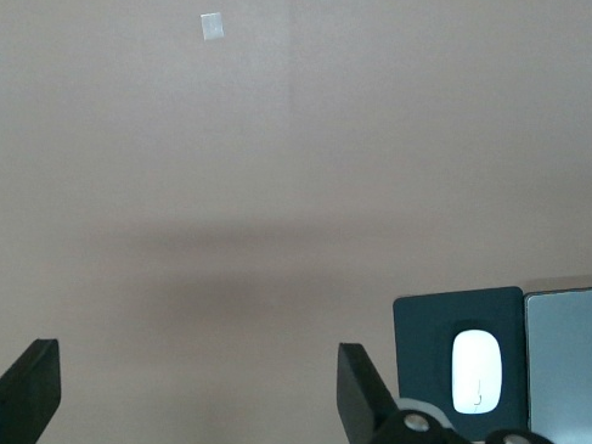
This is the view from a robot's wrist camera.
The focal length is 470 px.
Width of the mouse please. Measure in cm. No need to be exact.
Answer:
6 centimetres
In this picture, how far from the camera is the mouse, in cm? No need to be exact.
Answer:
59 centimetres
